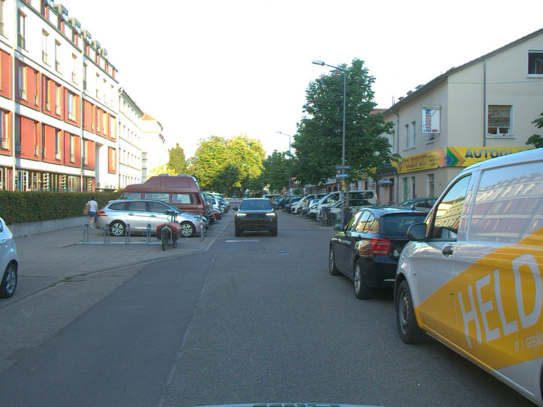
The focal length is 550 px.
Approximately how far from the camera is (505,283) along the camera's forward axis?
3.79 meters

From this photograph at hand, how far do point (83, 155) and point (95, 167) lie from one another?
3.24 meters

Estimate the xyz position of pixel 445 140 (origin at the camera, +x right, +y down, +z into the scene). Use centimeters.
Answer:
(968, -333, 3056)

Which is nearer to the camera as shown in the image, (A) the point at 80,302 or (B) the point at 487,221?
(B) the point at 487,221

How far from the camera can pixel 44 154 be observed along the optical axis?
41.8 meters

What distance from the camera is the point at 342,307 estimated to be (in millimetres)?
7967

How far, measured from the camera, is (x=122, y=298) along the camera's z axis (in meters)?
8.82

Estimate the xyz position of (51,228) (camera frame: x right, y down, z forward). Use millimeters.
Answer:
(-9527, 1042, 23600)

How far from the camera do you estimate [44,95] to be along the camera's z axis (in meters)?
41.5

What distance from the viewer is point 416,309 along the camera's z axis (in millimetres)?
5846

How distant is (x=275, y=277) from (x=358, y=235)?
284 centimetres

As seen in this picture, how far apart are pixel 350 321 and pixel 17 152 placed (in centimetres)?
3536

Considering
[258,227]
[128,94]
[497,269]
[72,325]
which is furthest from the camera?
[128,94]

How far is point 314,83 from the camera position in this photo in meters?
33.9

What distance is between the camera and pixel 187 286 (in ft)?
32.1

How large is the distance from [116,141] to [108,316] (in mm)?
59186

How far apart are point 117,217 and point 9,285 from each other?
12.8 m

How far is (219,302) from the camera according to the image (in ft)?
26.8

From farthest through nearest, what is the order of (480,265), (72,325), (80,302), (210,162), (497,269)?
1. (210,162)
2. (80,302)
3. (72,325)
4. (480,265)
5. (497,269)

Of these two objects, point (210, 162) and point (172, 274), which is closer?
point (172, 274)

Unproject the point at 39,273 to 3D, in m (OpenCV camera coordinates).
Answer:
(-5.15, 1.48, 12.12)

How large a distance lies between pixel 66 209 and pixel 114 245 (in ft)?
29.2

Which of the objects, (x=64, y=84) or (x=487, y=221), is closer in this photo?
(x=487, y=221)
